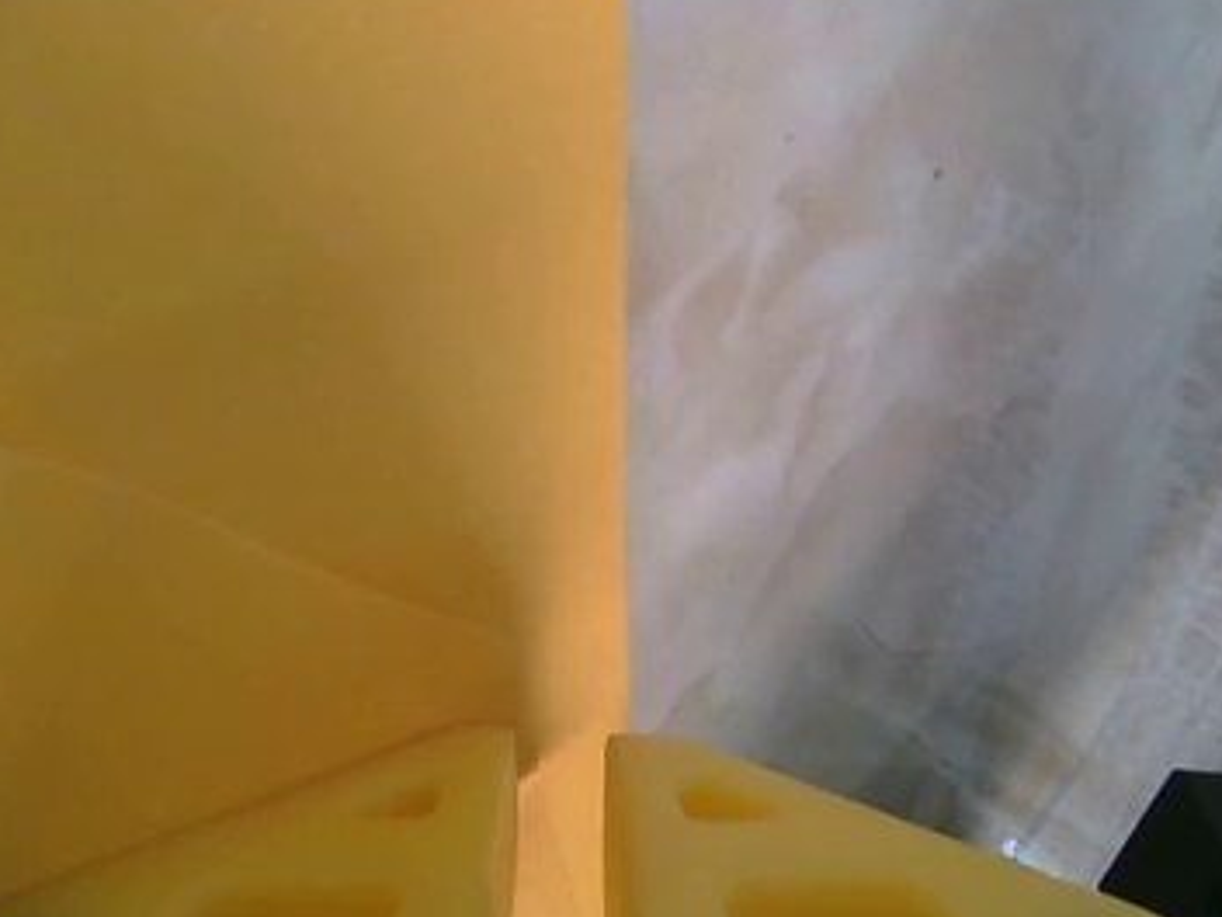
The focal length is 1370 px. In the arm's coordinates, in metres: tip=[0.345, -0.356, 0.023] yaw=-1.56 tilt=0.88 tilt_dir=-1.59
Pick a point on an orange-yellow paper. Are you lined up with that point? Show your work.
Orange-yellow paper: pixel (43, 8)
Going straight down, the gripper lands at: (527, 773)
Gap right in the picture ≈ -0.024 m
Gap up in the picture ≈ 0.059 m
Picture right, in the arm's axes = (cos(yaw), sin(yaw)) = (cos(-1.56), sin(-1.56)) = (0.011, -1.000)
Picture up, in the arm's axes = (-sin(yaw), cos(yaw)) = (1.000, 0.011)
Move = gap right * picture right + gap up * picture up = -0.024 * (0.011, -1.000) + 0.059 * (1.000, 0.011) = (0.059, 0.025) m
Goal = tip + move = (0.345, -0.356) + (0.059, 0.025) = (0.404, -0.331) m
Length of the move = sqrt(0.059^2 + 0.025^2) = 0.064 m
Lined up (within 0.02 m)? 0.064 >= 0.02, so no
